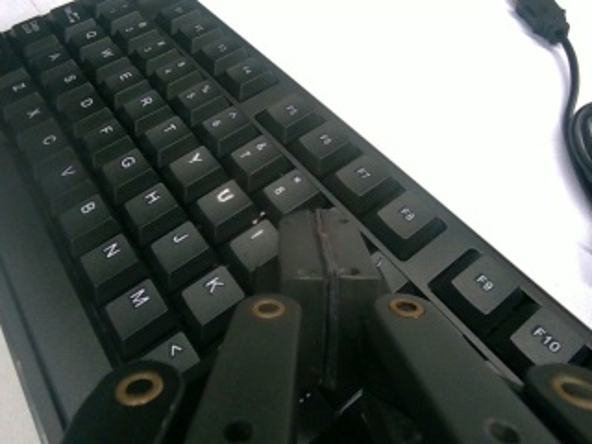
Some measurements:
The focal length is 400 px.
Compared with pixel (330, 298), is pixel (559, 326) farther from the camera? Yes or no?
yes
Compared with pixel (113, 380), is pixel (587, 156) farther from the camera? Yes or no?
yes
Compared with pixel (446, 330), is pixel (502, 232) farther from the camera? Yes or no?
yes
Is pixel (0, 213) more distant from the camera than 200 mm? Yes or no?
no
